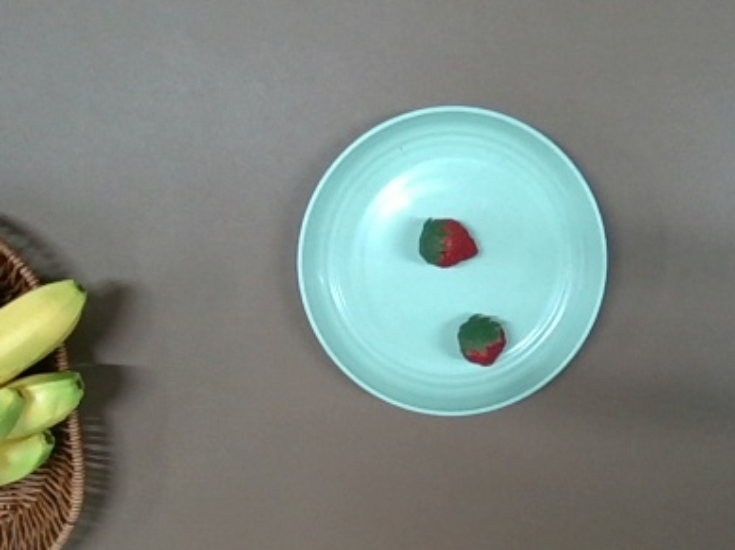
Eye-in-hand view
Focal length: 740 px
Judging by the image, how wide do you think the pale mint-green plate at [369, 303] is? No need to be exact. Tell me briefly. The width of the pale mint-green plate at [369, 303] is 20 cm.
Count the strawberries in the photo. Two strawberries
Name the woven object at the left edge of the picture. A brown wicker basket
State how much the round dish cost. I can't tell what the dish cost from the photo.
